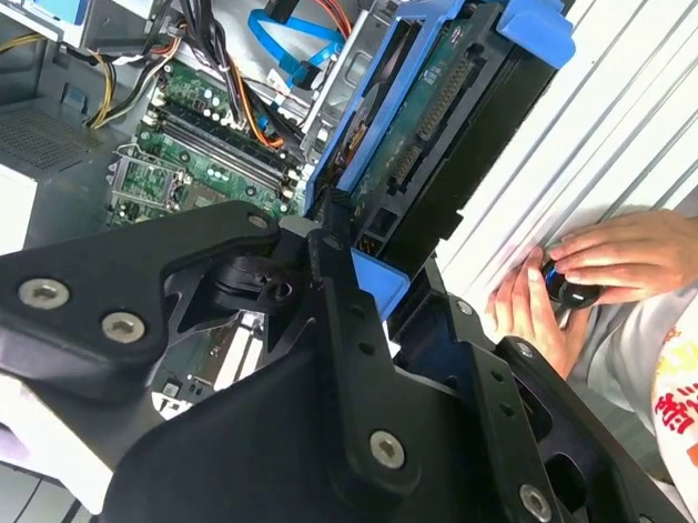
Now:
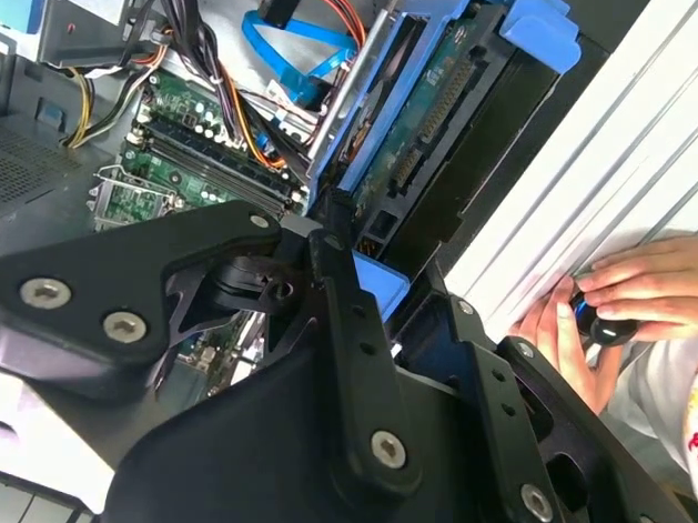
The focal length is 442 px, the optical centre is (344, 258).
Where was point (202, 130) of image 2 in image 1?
[210, 114]
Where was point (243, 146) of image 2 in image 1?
[246, 128]
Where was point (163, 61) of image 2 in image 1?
[177, 52]
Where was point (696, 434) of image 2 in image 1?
[661, 398]
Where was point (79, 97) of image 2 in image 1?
[102, 82]
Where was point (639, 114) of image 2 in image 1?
[598, 100]
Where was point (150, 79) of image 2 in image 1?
[164, 68]
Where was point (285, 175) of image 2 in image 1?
[283, 155]
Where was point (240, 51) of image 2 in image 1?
[244, 44]
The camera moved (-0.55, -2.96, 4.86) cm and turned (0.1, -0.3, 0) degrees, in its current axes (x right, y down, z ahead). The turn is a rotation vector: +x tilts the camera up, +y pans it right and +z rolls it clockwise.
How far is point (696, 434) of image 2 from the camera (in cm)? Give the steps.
In image 1: (661, 398)
Lens distortion: small
With the camera's turn undone = (661, 398) rotated by (-0.1, 0.3, 0) degrees = (665, 399)
Disparity in y = 399 − 434 = -35 px
Pixels from centre = 399 − 258 = 141 px
Depth = (focal length × move down − pixels from centre × move ahead) ÷ disparity = (442 × (-2.96) − 141 × 4.86) ÷ (-35) = (-1308.32 − 685.26) ÷ (-35) = -1993.58 ÷ (-35) = 57.0 cm
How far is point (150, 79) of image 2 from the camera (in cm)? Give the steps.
In image 1: (164, 68)
Lens distortion: small
With the camera's turn undone = (164, 68) rotated by (-0.1, 0.3, 0) degrees = (167, 69)
Disparity in x = 167 − 150 = 17 px
Pixels from centre = 167 − 344 = -177 px
Depth = (focal length × move right − pixels from centre × move ahead) ÷ disparity = (442 × (-0.55) − (-177) × 4.86) ÷ 17 = (-243.1 − (-860.22)) ÷ 17 = 617.12 ÷ 17 = 36.3 cm
